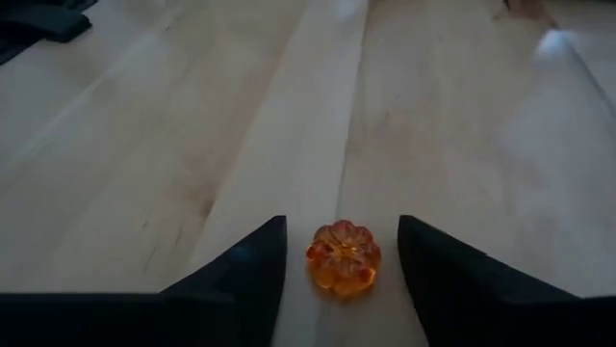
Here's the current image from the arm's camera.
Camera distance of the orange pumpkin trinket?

0.093 m or so.

